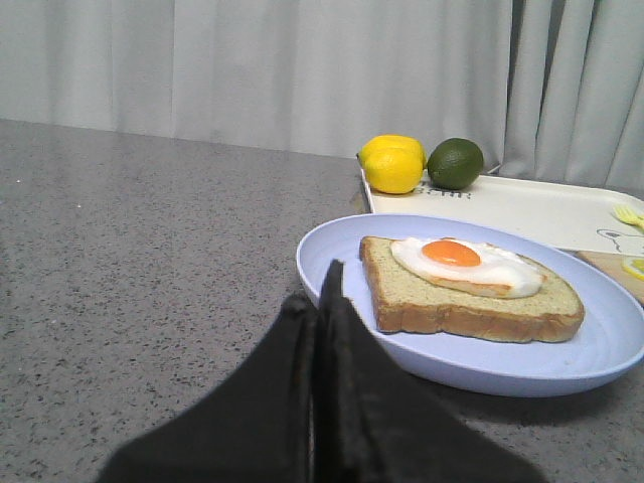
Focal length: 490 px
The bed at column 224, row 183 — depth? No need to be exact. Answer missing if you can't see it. missing
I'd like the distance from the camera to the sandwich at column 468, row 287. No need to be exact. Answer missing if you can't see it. 32 centimetres
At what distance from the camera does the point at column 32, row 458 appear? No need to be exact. 19 centimetres
